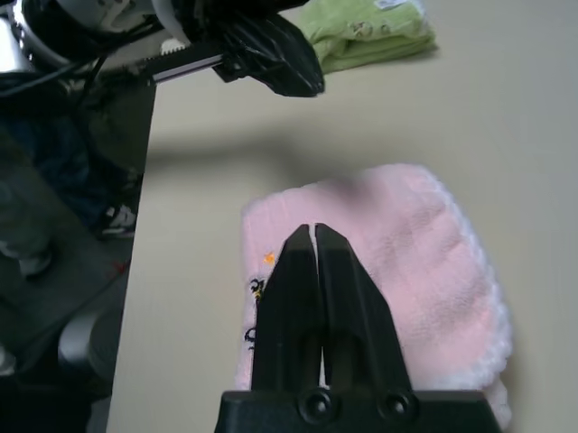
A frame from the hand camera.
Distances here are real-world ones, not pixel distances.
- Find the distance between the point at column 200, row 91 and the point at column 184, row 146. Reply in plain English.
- The vector from the point at column 200, row 91 to the point at column 184, row 146 has a length of 11.1 cm.
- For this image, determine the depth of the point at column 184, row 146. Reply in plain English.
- The point at column 184, row 146 has a depth from the camera of 37.4 cm.
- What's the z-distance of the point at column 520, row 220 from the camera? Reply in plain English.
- Looking through the camera, the point at column 520, row 220 is about 23.5 cm away.
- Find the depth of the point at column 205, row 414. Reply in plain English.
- The distance from the camera to the point at column 205, row 414 is 20.1 cm.
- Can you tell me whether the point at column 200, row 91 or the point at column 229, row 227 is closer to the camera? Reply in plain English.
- Between the point at column 200, row 91 and the point at column 229, row 227, the one more in the foreground is the point at column 229, row 227.
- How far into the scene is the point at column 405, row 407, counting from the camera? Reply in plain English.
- Measured from the camera, the point at column 405, row 407 is 6.1 cm away.
